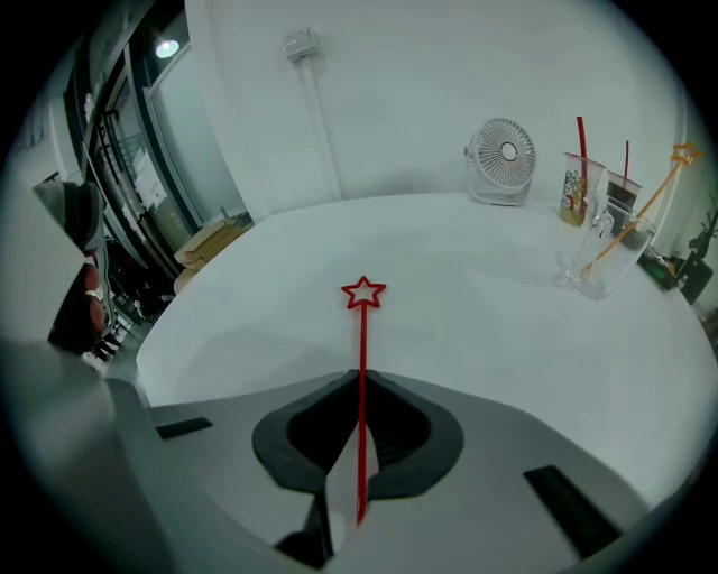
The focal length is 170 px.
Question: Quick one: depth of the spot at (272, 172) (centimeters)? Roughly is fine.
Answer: 46 cm.

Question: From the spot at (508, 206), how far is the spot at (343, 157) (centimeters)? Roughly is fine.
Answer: 45 cm.

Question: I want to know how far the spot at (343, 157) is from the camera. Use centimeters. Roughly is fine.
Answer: 43 cm.

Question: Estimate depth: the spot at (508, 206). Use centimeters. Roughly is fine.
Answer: 28 cm.

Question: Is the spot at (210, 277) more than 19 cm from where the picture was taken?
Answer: Yes.

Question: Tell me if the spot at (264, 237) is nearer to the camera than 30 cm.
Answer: No.

